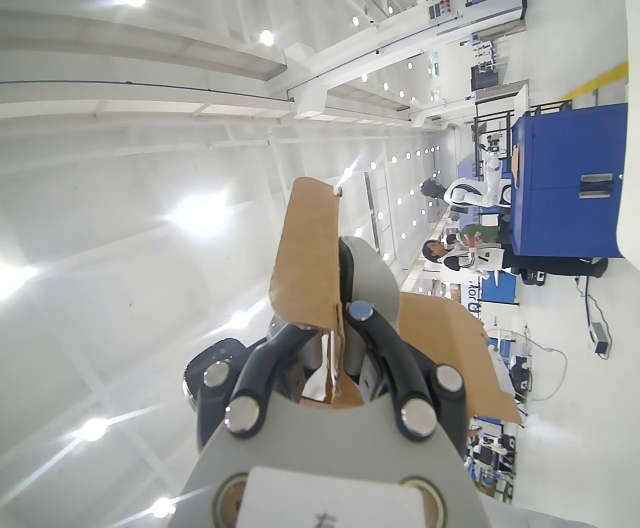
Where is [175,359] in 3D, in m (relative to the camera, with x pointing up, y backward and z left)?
(-1.513, -3.147, 2.144)

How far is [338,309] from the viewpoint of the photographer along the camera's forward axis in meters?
0.085

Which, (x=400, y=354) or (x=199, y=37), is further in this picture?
(x=199, y=37)

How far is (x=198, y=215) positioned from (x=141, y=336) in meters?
1.830

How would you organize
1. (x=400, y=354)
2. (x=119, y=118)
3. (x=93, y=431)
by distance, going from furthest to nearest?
(x=119, y=118) → (x=93, y=431) → (x=400, y=354)

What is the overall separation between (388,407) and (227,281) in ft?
13.398

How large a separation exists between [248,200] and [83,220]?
7.307ft

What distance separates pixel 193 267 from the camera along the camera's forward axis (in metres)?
3.441

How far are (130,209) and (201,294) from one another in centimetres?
148.3

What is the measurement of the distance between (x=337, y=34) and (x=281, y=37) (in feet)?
5.607

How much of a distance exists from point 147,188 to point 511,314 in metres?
6.390

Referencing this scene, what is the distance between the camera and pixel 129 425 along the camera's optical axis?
106.02 inches

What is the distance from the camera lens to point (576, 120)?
89.1 centimetres

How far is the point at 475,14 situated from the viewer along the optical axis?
12.565 feet

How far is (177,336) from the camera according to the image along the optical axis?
10.530ft

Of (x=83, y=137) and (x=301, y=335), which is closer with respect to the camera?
(x=301, y=335)

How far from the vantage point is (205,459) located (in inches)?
1.98

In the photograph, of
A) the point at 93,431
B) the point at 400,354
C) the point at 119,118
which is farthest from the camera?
the point at 119,118

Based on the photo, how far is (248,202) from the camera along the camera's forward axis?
161.90 inches

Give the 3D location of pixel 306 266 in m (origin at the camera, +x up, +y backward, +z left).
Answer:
(-0.006, -0.092, 0.009)

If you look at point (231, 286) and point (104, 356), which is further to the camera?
point (231, 286)

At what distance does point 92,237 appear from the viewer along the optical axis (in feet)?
8.836

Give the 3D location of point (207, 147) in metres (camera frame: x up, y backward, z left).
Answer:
(1.620, -3.689, 1.935)
